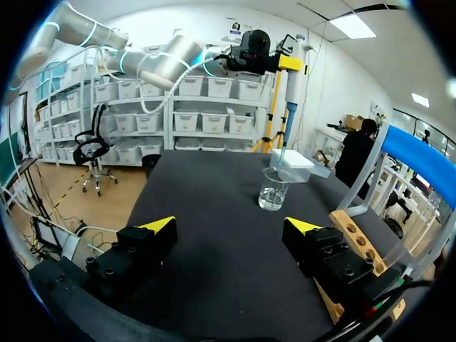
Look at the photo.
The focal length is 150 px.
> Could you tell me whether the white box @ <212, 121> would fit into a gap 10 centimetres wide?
no
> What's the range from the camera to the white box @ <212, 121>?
1612 millimetres
